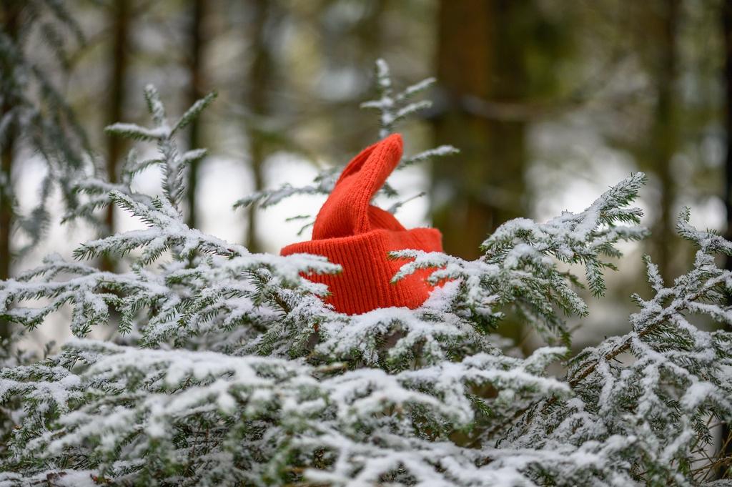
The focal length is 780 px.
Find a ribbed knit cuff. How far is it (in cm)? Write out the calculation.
Pixel: (372, 268)
Edge pixels: (284, 254), (440, 249)
Span in the image = sqrt((440 - 284)**2 + (254 - 249)**2) = 156 px
Actual span ~ 20.0 cm
Depth = focal length * actual span / span in the image = 780 * 20.0 / 156 = 100.0 cm
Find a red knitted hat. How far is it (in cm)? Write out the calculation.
Pixel: (367, 238)
Edge pixels: (363, 150), (370, 308)
Span in the image = sqrt((370 - 363)**2 + (308 - 150)**2) = 158 px
Actual span ~ 20.5 cm
Depth = focal length * actual span / span in the image = 780 * 20.5 / 158 = 101.2 cm
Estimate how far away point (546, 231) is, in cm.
89.5
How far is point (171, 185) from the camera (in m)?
1.11
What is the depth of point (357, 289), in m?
1.00
